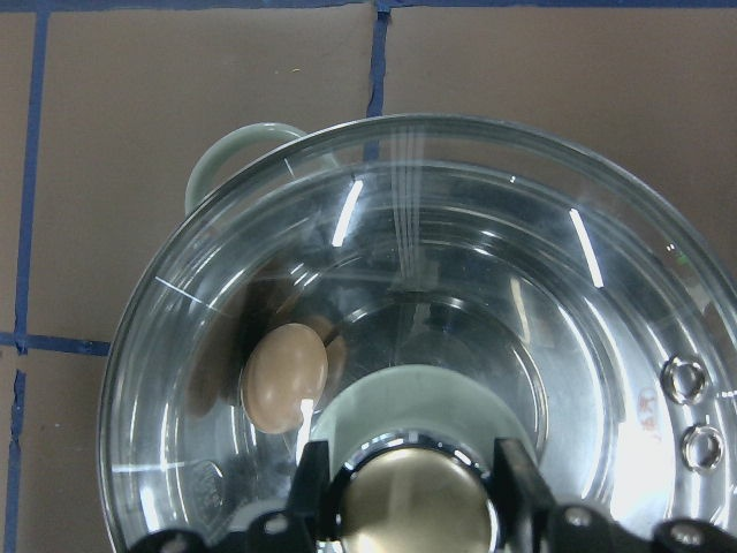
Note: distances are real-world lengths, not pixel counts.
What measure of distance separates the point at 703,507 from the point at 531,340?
0.318 feet

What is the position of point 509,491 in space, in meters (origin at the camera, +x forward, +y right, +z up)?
(0.136, 0.035, -0.055)

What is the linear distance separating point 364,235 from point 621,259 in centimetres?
10.7

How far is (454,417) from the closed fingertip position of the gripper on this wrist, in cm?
2.3

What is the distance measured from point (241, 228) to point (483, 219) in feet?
0.331

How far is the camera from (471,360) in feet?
0.923

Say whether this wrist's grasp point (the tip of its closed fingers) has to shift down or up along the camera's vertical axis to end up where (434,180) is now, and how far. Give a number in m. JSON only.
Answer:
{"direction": "up", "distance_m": 0.097}

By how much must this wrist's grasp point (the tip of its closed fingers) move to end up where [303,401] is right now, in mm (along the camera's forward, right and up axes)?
(114, -46, -6)

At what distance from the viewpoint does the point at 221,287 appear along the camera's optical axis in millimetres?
227

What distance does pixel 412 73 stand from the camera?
13.25 inches

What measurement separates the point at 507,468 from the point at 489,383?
0.145 meters

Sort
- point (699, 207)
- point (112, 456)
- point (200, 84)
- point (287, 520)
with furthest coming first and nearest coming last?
point (200, 84)
point (699, 207)
point (112, 456)
point (287, 520)

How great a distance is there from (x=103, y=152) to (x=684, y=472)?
38.3 cm

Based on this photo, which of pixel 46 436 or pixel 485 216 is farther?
pixel 46 436

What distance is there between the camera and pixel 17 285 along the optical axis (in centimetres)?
38.0

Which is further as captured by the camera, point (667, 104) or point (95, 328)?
point (95, 328)

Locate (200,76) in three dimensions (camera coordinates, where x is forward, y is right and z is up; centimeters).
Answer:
(35.9, -11.4, 13.4)

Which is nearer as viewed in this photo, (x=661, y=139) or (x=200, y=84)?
(x=661, y=139)

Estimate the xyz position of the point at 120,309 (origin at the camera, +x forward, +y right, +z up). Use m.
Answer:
(0.367, -0.172, -0.022)

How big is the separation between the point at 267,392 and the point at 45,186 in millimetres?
242

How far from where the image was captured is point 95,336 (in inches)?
14.57

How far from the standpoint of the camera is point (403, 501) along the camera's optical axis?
134 millimetres

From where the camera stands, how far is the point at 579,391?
0.838ft

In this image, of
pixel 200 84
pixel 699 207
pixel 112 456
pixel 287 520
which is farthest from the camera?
pixel 200 84

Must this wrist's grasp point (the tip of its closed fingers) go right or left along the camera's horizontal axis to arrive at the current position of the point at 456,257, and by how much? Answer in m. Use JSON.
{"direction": "right", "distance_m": 0.028}

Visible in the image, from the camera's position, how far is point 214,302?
0.229m

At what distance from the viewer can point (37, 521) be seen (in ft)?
1.236
